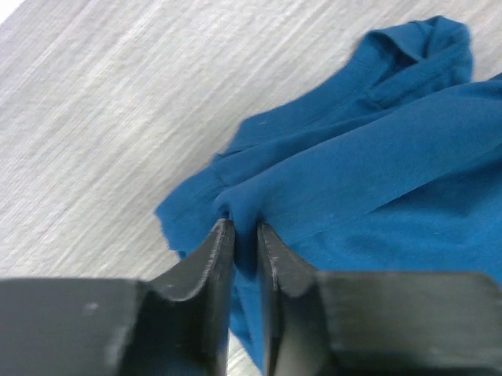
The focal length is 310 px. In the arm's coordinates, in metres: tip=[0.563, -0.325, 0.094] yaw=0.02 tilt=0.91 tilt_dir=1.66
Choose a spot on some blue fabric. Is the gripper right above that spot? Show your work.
Blue fabric: at (373, 172)
Spot straight below the gripper: (244, 227)
Error right in the image ≈ 0.063 m
Error up in the image ≈ 0.027 m
Image right, in the arm's axes = (cos(yaw), sin(yaw)) = (cos(0.02), sin(0.02)) = (1.000, 0.020)
Image up, in the arm's axes = (-sin(yaw), cos(yaw)) = (-0.020, 1.000)
Move = error right × image right + error up × image up = 0.063 × (1.000, 0.020) + 0.027 × (-0.020, 1.000) = (0.062, 0.028) m
Target = tip + move = (0.563, -0.325) + (0.062, 0.028) = (0.625, -0.297) m
Distance to move = √(0.062² + 0.028²) = 0.068 m
Lined up (within 0.02 m)? 0.068 ≥ 0.02, so no
